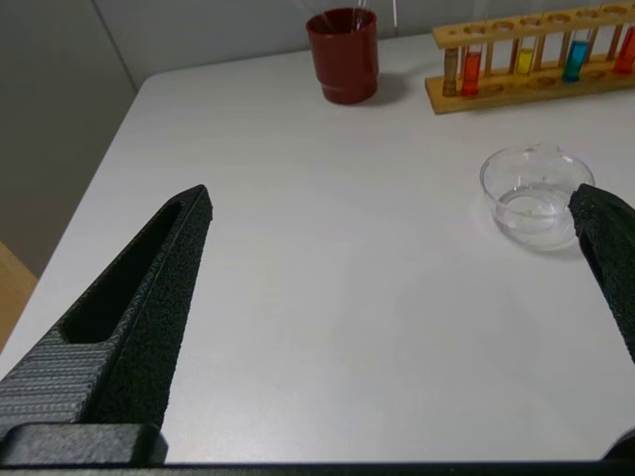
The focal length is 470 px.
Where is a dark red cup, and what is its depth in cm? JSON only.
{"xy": [347, 48], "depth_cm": 50.8}
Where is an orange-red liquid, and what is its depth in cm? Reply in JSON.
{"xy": [628, 53], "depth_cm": 49.8}
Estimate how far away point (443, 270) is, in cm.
36.5
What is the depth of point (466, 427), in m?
0.279
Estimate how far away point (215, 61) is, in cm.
70.0
